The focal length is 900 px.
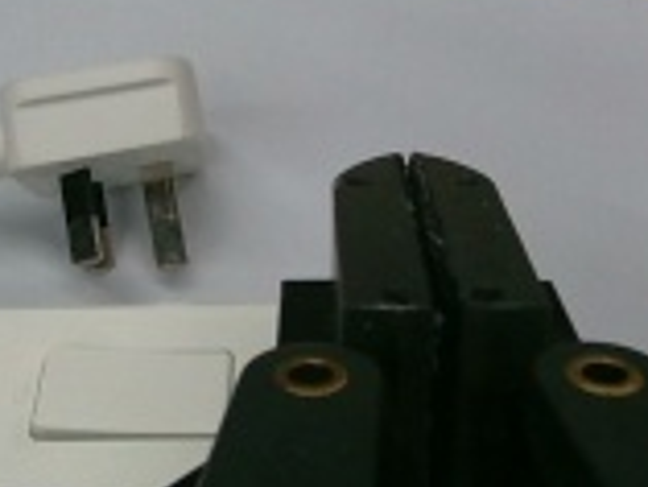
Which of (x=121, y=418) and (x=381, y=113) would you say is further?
(x=381, y=113)

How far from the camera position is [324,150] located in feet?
0.631

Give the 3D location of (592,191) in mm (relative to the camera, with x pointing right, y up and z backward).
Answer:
(55, 11, -182)

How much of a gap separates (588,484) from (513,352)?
0.016 metres

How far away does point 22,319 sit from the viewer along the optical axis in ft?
0.477

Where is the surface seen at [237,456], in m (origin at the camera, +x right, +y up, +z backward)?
(-0.006, -0.015, -0.063)

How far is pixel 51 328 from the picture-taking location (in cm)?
14.4

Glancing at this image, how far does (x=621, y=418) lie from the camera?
67mm

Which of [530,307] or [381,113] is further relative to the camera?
[381,113]

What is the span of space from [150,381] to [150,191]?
0.046 meters

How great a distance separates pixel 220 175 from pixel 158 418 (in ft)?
0.228

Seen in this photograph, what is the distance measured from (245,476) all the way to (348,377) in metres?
0.013

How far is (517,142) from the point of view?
190mm

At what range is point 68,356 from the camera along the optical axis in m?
0.141

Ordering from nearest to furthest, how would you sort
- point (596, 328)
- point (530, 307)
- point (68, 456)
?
point (530, 307) < point (68, 456) < point (596, 328)

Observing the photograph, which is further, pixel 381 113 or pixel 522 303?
pixel 381 113

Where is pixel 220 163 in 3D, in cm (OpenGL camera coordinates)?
(-2.2, 1.7, -19.2)

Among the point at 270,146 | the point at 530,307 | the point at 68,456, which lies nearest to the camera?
the point at 530,307

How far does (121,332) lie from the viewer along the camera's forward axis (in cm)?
14.3

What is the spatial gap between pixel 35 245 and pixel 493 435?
130 mm

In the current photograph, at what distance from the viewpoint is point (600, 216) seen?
0.586ft

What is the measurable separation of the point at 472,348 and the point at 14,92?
111mm

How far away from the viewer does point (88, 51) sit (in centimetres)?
21.3
